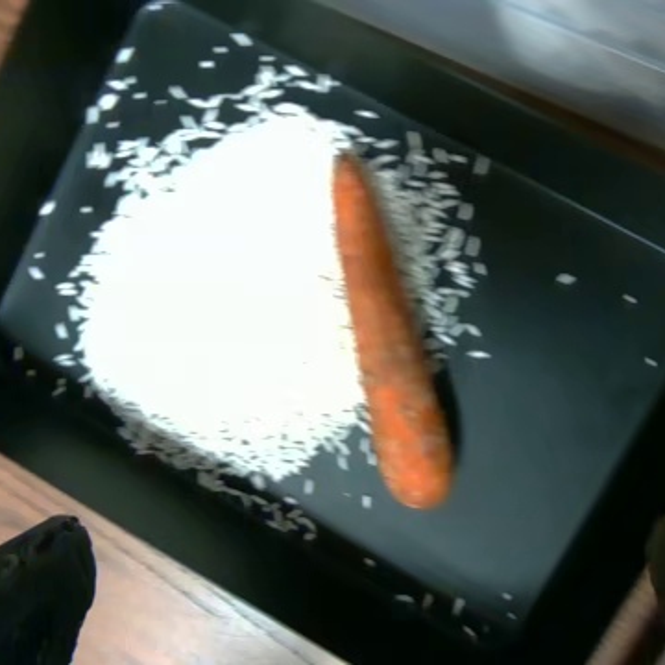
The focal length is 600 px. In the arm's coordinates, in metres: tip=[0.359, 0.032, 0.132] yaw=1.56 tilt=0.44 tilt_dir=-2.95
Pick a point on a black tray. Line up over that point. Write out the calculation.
Black tray: at (590, 425)
Spot straight below the gripper: (394, 425)
Offset right in the image ≈ 0.072 m
Offset up in the image ≈ -0.002 m
Image right, in the arm's axes = (cos(yaw), sin(yaw)) = (cos(1.56), sin(1.56)) = (0.011, 1.000)
Image up, in the arm's axes = (-sin(yaw), cos(yaw)) = (-1.000, 0.011)
Move = offset right * image right + offset up * image up = 0.072 * (0.011, 1.000) + (-0.002) * (-1.000, 0.011) = (0.003, 0.072) m
Goal = tip + move = (0.359, 0.032) + (0.003, 0.072) = (0.362, 0.104) m
Length of the move = sqrt(0.003^2 + 0.072^2) = 0.072 m
Lined up to begin with (within 0.02 m)? 0.072 >= 0.02, so no
